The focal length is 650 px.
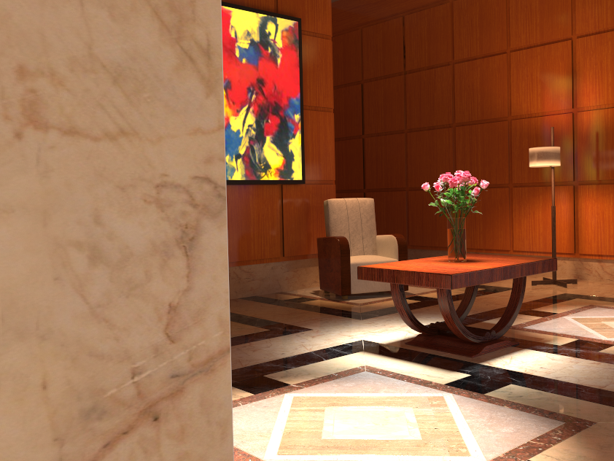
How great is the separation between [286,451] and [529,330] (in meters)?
2.67

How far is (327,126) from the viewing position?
712cm

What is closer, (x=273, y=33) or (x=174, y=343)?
(x=174, y=343)

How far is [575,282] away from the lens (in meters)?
6.87

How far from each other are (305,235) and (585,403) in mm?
4208

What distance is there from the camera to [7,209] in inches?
19.4

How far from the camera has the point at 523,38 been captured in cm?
751

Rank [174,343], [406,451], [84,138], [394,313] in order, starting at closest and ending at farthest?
1. [84,138]
2. [174,343]
3. [406,451]
4. [394,313]

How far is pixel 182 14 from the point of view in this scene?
587 millimetres

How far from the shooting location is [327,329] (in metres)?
4.81

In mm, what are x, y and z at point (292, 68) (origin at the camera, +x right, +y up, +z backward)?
(-148, 1682, -6688)

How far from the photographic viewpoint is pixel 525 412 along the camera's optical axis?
289 cm

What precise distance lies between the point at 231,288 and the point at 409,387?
3324mm

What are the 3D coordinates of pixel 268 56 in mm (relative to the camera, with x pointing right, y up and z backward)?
(-386, 1756, -6482)

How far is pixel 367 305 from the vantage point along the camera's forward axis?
5.83 meters

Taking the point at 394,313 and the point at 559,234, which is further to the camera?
the point at 559,234

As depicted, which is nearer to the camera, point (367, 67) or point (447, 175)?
point (447, 175)

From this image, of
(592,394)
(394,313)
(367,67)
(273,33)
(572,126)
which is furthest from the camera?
(367,67)

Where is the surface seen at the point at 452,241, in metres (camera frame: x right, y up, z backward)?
(0.94, -0.07, -4.20)

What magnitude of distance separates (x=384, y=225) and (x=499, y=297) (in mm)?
3366

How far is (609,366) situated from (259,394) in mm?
1957

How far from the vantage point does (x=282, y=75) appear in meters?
6.60

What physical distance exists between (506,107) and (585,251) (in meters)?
1.93
